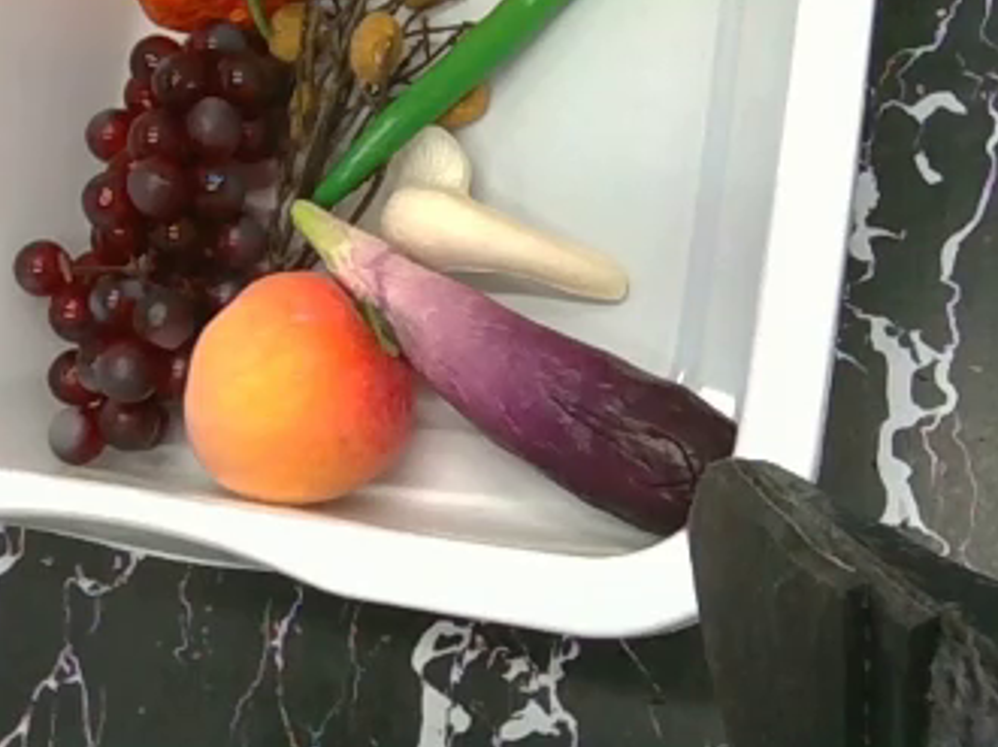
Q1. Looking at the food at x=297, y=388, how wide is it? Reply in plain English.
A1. The estimated width of the food at x=297, y=388 is 2.6 inches.

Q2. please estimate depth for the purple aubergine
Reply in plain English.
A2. The camera sees the purple aubergine at a depth of 14.7 inches.

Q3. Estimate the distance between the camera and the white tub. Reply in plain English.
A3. The z-distance from the camera to the white tub is 17.0 inches.

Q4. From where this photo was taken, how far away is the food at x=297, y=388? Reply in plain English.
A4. The food at x=297, y=388 appears at a camera distance of 15.2 inches.

